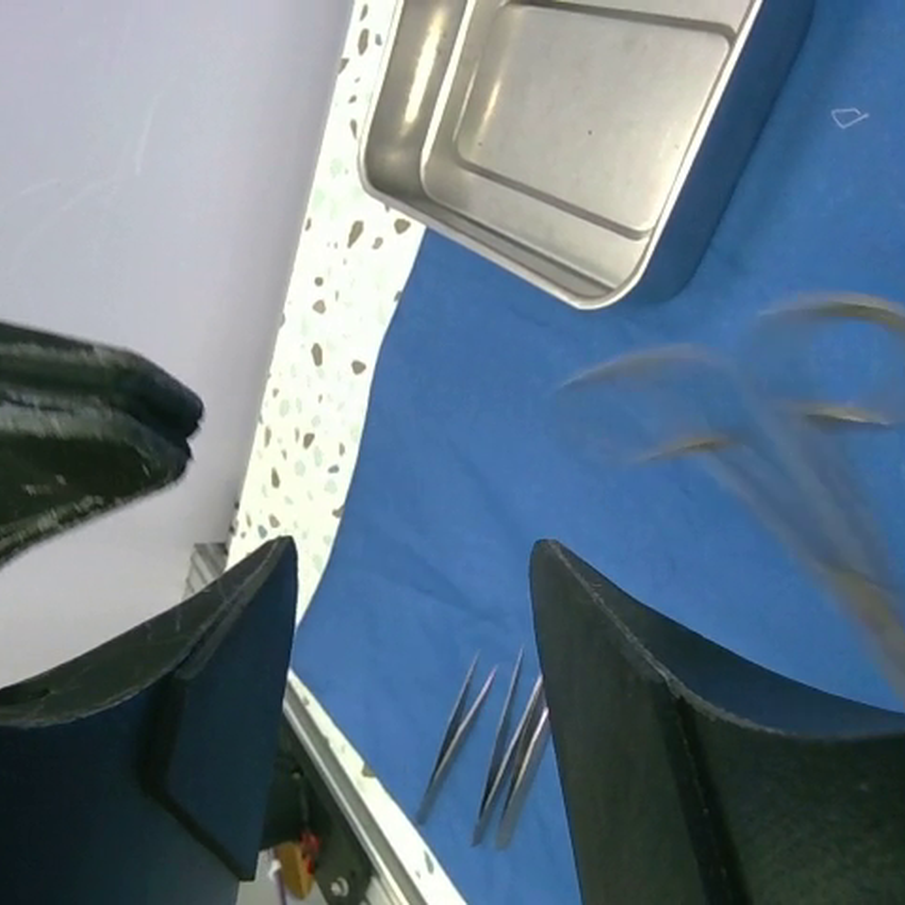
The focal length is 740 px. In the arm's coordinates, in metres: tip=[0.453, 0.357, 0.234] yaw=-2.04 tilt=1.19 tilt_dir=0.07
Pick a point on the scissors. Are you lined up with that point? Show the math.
Scissors: at (751, 415)
Going straight down, the gripper lands at: (413, 553)
Error right in the image ≈ -0.039 m (measured parallel to the ground, though from here the point appears right of the landing spot)
Error up in the image ≈ 0.045 m
Image right, in the arm's axes = (cos(yaw), sin(yaw)) = (cos(-2.04), sin(-2.04)) = (-0.452, -0.892)
Image up, in the arm's axes = (-sin(yaw), cos(yaw)) = (0.892, -0.452)
Move = error right × image right + error up × image up = -0.039 × (-0.452, -0.892) + 0.045 × (0.892, -0.452) = (0.058, 0.014) m
New position = tip + move = (0.453, 0.357) + (0.058, 0.014) = (0.511, 0.371) m
Distance to move = √(0.058² + 0.014²) = 0.060 m
Lined up (within 0.02 m)? 0.060 ≥ 0.02, so no
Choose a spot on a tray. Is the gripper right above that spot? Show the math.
Tray: at (570, 140)
Going straight down, the gripper lands at: (413, 553)
Error right in the image ≈ -0.132 m (measured parallel to the ground, though from here the point appears right of the landing spot)
Error up in the image ≈ 0.198 m
Image right, in the arm's axes = (cos(yaw), sin(yaw)) = (cos(-2.04), sin(-2.04)) = (-0.452, -0.892)
Image up, in the arm's axes = (-sin(yaw), cos(yaw)) = (0.892, -0.452)
Move = error right × image right + error up × image up = -0.132 × (-0.452, -0.892) + 0.198 × (0.892, -0.452) = (0.236, 0.028) m
New position = tip + move = (0.453, 0.357) + (0.236, 0.028) = (0.689, 0.385) m
Distance to move = √(0.236² + 0.028²) = 0.238 m
Lined up (within 0.02 m)? 0.238 ≥ 0.02, so no
